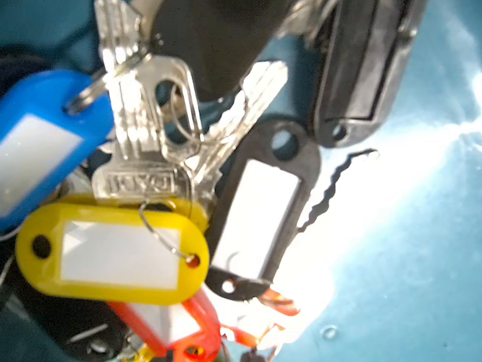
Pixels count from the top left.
Input: If the picture stays fixed, which way must the frame move to put the blue tag at [31, 142] in the centre, left or right?
Output: Left
Input: In a y-up frame laid over the photo, is the y component of the offset vector from the blue tag at [31, 142] toward the small yellow-tagged key at [88, 251] negative or positive?
Output: Negative
